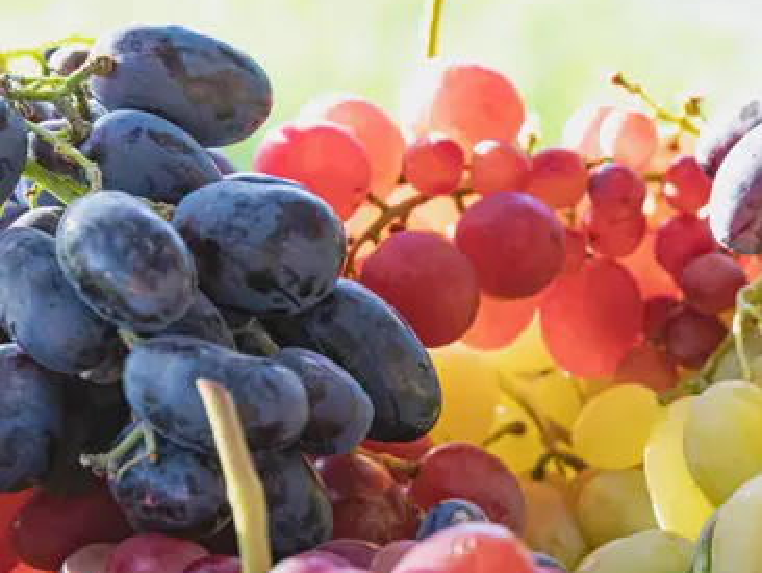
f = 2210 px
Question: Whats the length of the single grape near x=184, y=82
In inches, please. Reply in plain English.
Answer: The real-world length of the single grape near x=184, y=82 comes to approximately 1.2 in.

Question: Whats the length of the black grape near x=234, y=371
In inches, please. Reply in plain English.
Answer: The real-world length of the black grape near x=234, y=371 comes to approximately 1.0 in.

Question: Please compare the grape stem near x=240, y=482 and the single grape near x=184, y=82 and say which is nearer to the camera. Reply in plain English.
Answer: Between the single grape near x=184, y=82 and the grape stem near x=240, y=482, the nearer to the camera turns out to be the grape stem.

